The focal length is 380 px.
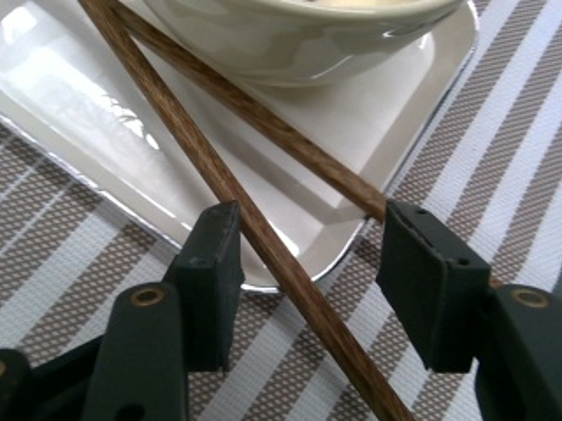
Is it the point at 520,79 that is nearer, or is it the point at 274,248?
the point at 274,248

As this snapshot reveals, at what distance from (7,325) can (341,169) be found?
11.2 cm

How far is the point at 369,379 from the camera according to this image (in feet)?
0.298

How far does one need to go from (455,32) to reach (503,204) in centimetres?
7.2

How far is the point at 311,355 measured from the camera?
0.126m

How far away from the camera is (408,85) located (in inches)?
6.12

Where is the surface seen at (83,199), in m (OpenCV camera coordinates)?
(-0.066, -0.004, 0.126)

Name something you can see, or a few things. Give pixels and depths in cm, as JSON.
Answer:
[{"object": "striped placemat", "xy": [13, 264], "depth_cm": 11.8}, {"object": "white rectangular plate", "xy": [65, 97], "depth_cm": 13.1}]

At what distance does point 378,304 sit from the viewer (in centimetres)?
13.4

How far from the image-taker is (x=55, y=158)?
4.35 inches

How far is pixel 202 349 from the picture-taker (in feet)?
0.241

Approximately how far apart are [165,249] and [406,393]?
0.094 meters

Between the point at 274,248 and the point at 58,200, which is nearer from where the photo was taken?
the point at 274,248

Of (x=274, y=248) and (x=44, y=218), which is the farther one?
(x=44, y=218)

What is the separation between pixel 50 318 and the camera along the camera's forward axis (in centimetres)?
11.6

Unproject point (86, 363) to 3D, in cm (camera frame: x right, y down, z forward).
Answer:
(-3.3, 2.6, 6.5)

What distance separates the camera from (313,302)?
9.3 cm

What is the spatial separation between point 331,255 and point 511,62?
130mm
